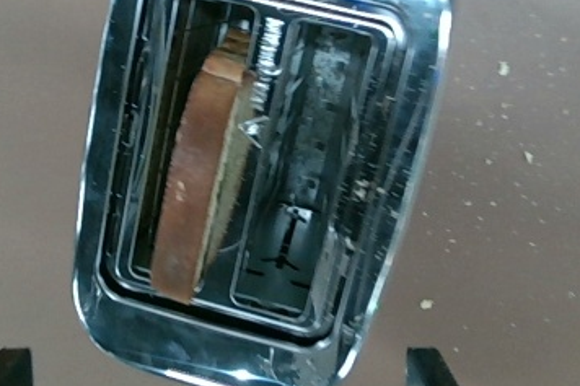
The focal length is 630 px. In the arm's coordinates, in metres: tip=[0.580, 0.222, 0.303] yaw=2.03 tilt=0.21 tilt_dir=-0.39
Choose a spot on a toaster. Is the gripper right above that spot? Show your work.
Toaster: pixel (264, 158)
Spot straight below the gripper: (291, 176)
Error right in the image: about -0.011 m
Error up in the image: about 0.014 m
Image right, in the arm's axes = (cos(yaw), sin(yaw)) = (cos(2.03), sin(2.03)) = (-0.443, 0.896)
Image up, in the arm's axes = (-sin(yaw), cos(yaw)) = (-0.896, -0.443)
Move = error right * image right + error up * image up = -0.011 * (-0.443, 0.896) + 0.014 * (-0.896, -0.443) = (-0.008, -0.016) m
Goal = tip + move = (0.580, 0.222) + (-0.008, -0.016) = (0.572, 0.206) m
Distance to move = sqrt((-0.008)^2 + (-0.016)^2) = 0.018 m
Lined up (within 0.02 m)? 0.018 < 0.02, so yes
